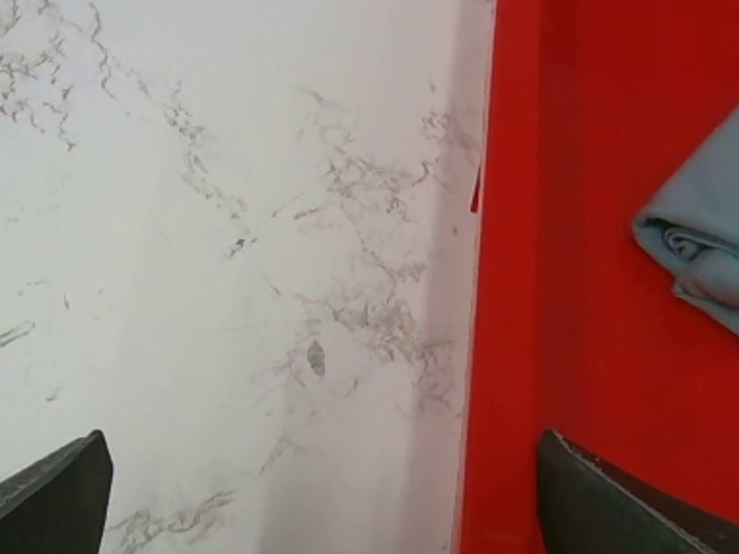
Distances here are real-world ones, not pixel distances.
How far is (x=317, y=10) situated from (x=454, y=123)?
9.4 centimetres

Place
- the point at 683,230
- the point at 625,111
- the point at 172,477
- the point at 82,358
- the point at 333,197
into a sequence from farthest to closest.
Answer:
1. the point at 625,111
2. the point at 333,197
3. the point at 683,230
4. the point at 82,358
5. the point at 172,477

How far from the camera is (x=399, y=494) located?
8.68 inches

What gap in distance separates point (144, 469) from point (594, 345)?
150 mm

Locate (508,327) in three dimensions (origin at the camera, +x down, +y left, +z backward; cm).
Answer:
(1.1, -3.0, -16.6)

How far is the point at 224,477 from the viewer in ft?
0.72

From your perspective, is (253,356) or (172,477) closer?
(172,477)

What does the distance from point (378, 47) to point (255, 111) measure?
0.07 m

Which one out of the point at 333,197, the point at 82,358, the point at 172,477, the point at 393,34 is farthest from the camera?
the point at 393,34

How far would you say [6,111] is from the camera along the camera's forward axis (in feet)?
1.02

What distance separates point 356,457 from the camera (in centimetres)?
22.7

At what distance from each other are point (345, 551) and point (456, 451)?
0.152 feet

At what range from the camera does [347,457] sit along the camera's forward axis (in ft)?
0.74

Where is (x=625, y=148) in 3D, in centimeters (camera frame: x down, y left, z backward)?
(-5.0, -10.2, -31.5)

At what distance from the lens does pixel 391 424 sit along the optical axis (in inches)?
9.24

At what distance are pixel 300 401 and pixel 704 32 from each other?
0.864ft

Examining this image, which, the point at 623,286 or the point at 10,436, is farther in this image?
the point at 623,286

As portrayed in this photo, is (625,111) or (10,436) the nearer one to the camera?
(10,436)

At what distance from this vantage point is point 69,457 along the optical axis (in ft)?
0.41

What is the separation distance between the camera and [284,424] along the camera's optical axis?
23.2 centimetres

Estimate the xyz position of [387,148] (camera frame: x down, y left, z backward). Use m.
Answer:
(-0.050, -0.007, -0.310)

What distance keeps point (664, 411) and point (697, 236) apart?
62 mm

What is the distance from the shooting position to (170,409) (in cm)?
23.2
